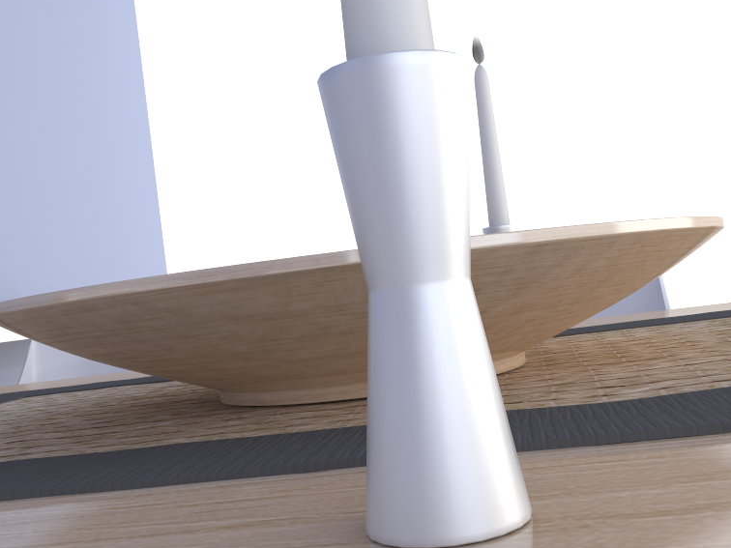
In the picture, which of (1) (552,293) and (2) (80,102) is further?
(2) (80,102)

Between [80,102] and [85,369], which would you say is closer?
[85,369]

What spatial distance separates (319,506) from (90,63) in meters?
2.97

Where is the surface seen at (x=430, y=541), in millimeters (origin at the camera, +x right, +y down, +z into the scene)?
(16, 66, 209)

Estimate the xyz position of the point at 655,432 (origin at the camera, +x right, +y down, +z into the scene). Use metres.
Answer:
(0.10, 0.06, 0.30)

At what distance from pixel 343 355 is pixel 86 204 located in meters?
2.55

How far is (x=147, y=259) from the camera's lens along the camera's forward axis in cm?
322

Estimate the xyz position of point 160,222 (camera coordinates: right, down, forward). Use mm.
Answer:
(-797, -199, 3370)

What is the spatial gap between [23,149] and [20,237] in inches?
10.5

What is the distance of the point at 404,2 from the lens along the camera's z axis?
0.22 meters

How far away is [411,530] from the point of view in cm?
21

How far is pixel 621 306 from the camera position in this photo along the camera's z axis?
51.0 inches

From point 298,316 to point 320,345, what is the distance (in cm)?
4

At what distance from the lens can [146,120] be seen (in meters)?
3.37

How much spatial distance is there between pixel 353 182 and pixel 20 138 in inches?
99.2

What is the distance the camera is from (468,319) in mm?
221

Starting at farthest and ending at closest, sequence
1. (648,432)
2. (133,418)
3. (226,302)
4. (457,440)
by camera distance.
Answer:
(133,418), (226,302), (648,432), (457,440)

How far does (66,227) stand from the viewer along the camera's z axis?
8.83 ft

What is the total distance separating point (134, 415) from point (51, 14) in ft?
8.23

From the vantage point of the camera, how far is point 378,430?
0.22 meters

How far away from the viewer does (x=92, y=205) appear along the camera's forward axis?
2.87 meters

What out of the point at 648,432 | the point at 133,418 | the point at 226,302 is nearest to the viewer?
the point at 648,432

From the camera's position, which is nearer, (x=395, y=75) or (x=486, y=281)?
(x=395, y=75)
